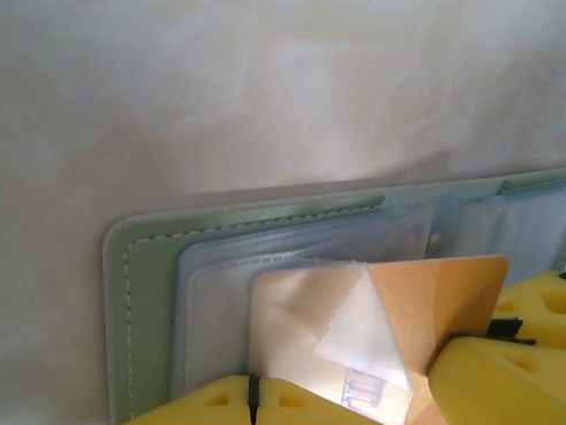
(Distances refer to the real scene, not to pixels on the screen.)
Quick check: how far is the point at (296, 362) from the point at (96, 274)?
Approximately 2 in
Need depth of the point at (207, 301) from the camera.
Approximately 3 in
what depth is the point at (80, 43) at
Approximately 2 in
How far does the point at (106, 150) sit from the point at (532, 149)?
Approximately 5 in
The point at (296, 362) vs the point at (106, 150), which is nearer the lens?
The point at (106, 150)
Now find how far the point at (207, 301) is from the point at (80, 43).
Approximately 2 in
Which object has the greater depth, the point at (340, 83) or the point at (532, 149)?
The point at (532, 149)
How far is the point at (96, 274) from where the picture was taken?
Approximately 3 in
